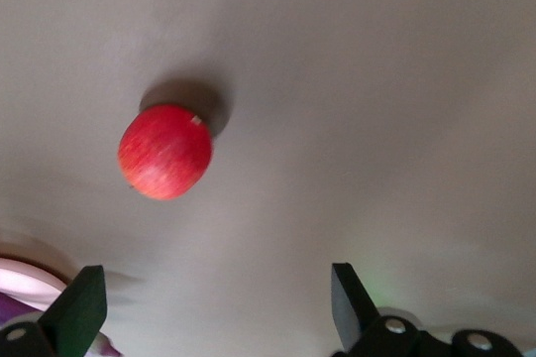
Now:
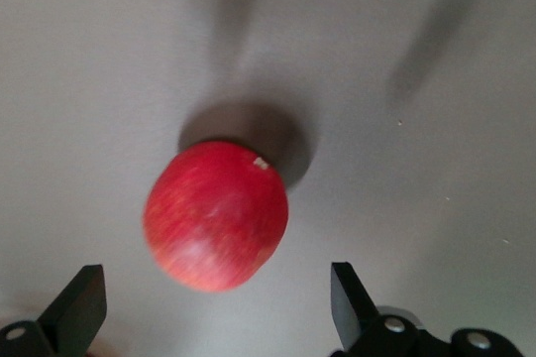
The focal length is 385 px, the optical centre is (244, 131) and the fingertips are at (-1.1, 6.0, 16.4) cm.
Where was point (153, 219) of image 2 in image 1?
[126, 153]
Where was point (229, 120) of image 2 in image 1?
[176, 90]
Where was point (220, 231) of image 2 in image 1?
[170, 160]
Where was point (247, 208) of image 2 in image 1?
[187, 147]
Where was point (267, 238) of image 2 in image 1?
[199, 165]
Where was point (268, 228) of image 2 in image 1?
[200, 159]
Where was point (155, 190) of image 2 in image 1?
[127, 135]
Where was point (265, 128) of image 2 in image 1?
[199, 96]
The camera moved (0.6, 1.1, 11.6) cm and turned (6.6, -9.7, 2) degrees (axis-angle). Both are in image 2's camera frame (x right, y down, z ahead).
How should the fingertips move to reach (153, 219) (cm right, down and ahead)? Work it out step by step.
Same point in image 1: (126, 153)
Lens distortion: small
With the camera's turn undone = (126, 153) rotated by (-6.6, 9.7, -2) degrees = (195, 199)
Shift in x = 195 - 153 = 42 px
Pixels from centre = 195 - 244 = -49 px
Depth = (focal length * move right - pixels from centre * move ahead) / shift = (385 * 0.6 - (-49) * 11.6) / 42 = (231 - (-568.4)) / 42 = 799.4 / 42 = 19.0 cm
Right of the camera = (x - centre x) * depth / focal length = (153 - 244) * 19.0 / 385 = -4.5 cm
Down from the camera = (y - centre y) * depth / focal length = (219 - 131) * 19.0 / 385 = 4.3 cm
Offset = (right, down, depth) - fingertips = (-4.5, 4.3, 19.0) - (-1.1, 6.0, 16.4) = (-3.4, -1.7, 2.6) cm
Between the fingers? no
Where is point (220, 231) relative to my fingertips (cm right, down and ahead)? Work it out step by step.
Same point in image 1: (170, 160)
Lens distortion: small
With the camera's turn undone = (170, 160) rotated by (-6.6, 9.7, -2) degrees = (237, 206)
Shift in y = 206 - 231 = -25 px
Pixels from centre = 206 - 131 = 75 px
Depth = (focal length * move down - pixels from centre * move ahead) / shift = (385 * 1.1 - 75 * 11.6) / (-25) = (423.5 - 870) / (-25) = -446.5 / (-25) = 17.9 cm
Right of the camera = (x - centre x) * depth / focal length = (220 - 244) * 17.9 / 385 = -1.1 cm
Down from the camera = (y - centre y) * depth / focal length = (231 - 131) * 17.9 / 385 = 4.6 cm
Offset = (right, down, depth) - fingertips = (-1.1, 4.6, 17.9) - (-1.1, 6.0, 16.4) = (0.0, -1.4, 1.5) cm
Between the fingers? no
